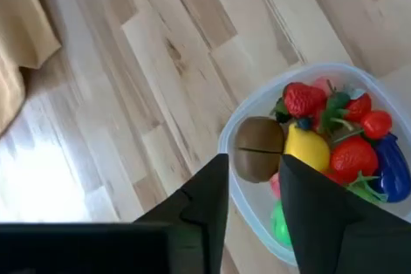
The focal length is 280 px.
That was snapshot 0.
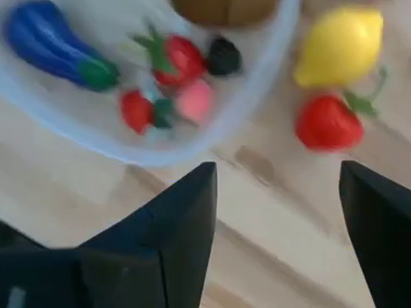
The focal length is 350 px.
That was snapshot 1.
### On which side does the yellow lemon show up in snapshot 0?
right

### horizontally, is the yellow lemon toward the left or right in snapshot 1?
right

